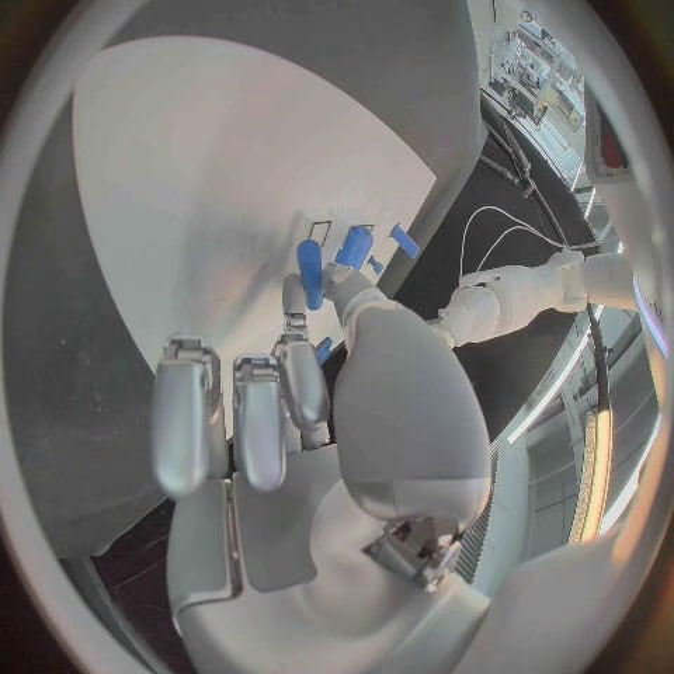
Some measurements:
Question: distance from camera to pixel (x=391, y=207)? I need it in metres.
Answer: approx. 0.199 m

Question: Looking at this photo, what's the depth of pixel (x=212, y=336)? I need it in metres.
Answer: approx. 0.123 m

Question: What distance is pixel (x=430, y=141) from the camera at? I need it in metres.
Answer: approx. 0.157 m

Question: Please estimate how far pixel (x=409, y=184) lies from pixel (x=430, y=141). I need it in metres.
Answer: approx. 0.052 m

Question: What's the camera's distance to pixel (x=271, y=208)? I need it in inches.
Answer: approx. 3.7 in

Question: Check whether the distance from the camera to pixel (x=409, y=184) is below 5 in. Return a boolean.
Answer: false

